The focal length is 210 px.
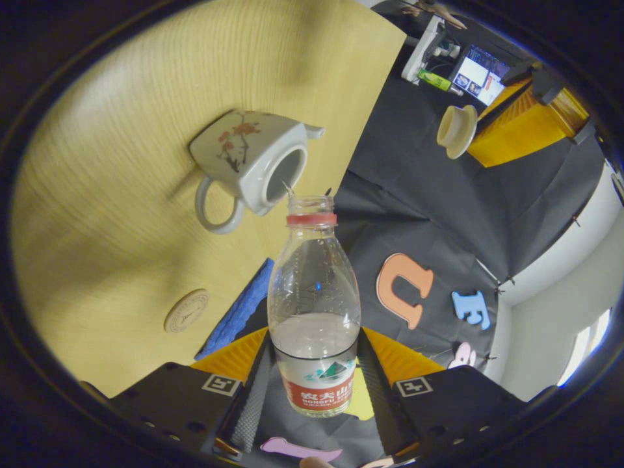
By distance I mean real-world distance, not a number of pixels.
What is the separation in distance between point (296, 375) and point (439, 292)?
2.607 feet

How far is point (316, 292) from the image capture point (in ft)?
0.354

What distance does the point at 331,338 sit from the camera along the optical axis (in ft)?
0.340

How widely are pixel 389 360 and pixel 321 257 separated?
74mm

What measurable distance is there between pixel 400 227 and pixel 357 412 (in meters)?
0.769

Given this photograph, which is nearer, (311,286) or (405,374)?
(405,374)

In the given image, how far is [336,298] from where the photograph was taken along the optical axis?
0.356 feet

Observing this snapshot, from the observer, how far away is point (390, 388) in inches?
2.49

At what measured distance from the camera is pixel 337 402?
10.5 cm

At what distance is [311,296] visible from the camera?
0.108 m

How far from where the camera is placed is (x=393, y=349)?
98mm

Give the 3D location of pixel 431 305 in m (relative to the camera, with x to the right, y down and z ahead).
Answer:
(0.452, 0.295, 0.674)

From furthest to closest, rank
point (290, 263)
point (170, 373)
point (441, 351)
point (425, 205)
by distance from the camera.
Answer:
point (425, 205) > point (441, 351) > point (290, 263) > point (170, 373)

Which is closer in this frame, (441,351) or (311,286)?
(311,286)

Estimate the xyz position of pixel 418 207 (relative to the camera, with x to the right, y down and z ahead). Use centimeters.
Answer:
(45.2, -13.7, 82.8)

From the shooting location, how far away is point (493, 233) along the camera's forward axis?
74.4 centimetres
